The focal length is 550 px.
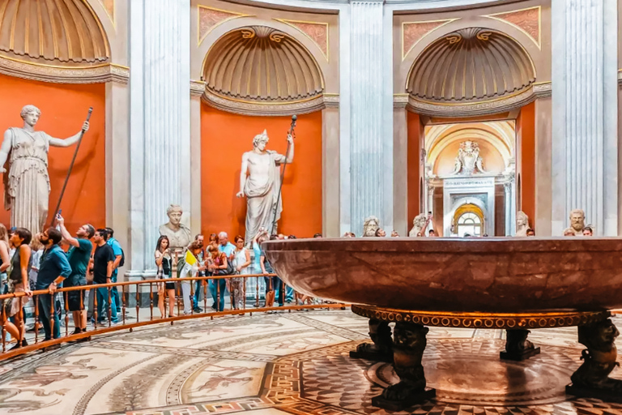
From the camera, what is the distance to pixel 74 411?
333 cm

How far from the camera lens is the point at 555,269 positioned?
2541 millimetres

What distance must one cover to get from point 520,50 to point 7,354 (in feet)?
34.9

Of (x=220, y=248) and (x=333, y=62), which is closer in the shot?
(x=220, y=248)

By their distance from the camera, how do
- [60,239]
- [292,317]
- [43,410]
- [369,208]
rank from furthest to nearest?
1. [369,208]
2. [292,317]
3. [60,239]
4. [43,410]

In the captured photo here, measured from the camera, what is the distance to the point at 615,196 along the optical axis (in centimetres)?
994

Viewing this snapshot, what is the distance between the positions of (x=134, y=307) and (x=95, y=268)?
89.3 inches

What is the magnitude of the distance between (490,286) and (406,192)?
947 centimetres

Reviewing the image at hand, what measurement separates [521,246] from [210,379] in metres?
2.50

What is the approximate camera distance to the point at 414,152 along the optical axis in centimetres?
1248

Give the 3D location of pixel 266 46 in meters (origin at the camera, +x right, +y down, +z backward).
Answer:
(-0.95, -3.48, -11.95)

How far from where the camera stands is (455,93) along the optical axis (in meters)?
12.7

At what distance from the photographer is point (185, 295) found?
8.19m

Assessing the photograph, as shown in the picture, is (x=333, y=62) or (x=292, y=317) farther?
(x=333, y=62)

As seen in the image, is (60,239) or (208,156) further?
(208,156)

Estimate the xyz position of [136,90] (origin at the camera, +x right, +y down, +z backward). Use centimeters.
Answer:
(-307, -206, -973)

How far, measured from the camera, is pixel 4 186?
8.61m

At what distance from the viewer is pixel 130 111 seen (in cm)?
967

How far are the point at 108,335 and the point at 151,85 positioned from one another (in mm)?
5282

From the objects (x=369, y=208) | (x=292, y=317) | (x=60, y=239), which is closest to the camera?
(x=60, y=239)

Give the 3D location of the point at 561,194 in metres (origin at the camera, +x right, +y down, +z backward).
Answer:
(4.69, -0.25, -10.34)

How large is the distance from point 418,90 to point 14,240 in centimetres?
923

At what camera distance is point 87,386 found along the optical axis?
153 inches
